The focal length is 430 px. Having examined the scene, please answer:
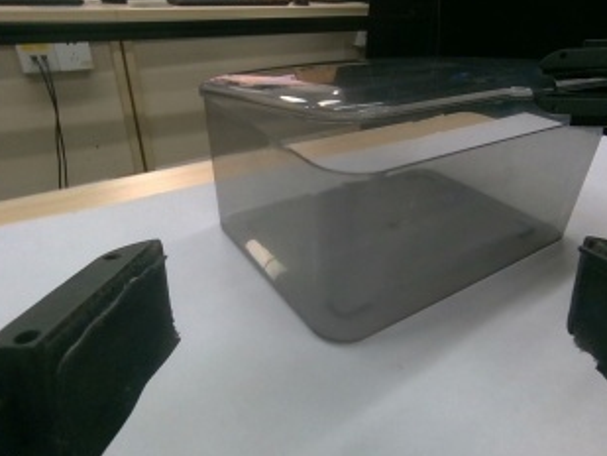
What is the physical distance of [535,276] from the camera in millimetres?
271

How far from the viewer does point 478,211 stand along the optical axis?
22.7 cm

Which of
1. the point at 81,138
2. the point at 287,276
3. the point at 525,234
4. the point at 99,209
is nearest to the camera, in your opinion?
the point at 287,276

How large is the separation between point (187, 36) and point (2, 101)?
0.558 m

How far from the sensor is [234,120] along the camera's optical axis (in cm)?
23.9

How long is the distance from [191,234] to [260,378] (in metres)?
0.141

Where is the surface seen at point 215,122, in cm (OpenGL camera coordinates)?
(-5.4, 6.5, -26.7)

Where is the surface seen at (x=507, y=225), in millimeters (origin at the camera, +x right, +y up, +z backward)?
(124, 2, -252)

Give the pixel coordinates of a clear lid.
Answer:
(372,85)

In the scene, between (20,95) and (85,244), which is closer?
(85,244)

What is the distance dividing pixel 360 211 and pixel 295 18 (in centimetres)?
112.0

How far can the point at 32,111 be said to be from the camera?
121.3 cm

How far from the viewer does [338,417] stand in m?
0.186

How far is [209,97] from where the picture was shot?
0.865ft

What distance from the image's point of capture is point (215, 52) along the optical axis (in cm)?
144.0

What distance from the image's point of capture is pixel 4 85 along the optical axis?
115.7 centimetres

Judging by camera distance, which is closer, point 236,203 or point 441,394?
point 441,394

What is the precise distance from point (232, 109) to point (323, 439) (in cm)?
17.4
